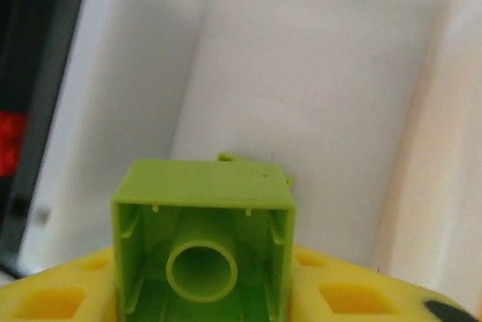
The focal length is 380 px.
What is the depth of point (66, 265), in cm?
7.9
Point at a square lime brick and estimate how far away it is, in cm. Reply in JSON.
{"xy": [203, 227], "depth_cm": 7.5}
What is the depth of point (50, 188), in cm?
11.9
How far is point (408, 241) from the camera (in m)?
0.110
